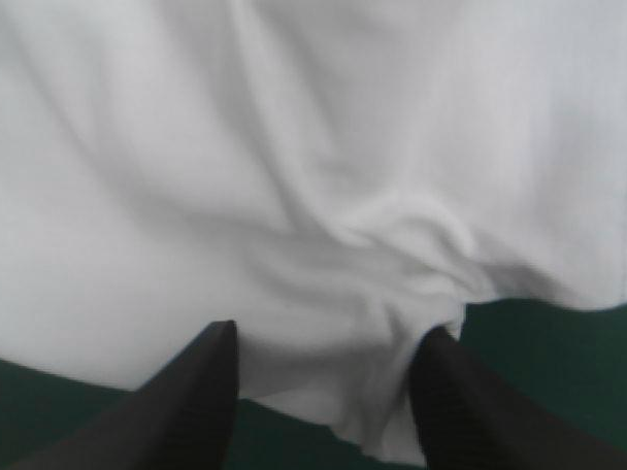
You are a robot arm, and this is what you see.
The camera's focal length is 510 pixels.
required gripper move to reach the white T-shirt seen at (317, 172) (inches): left 0.0, up 1.8 and forward 0.1
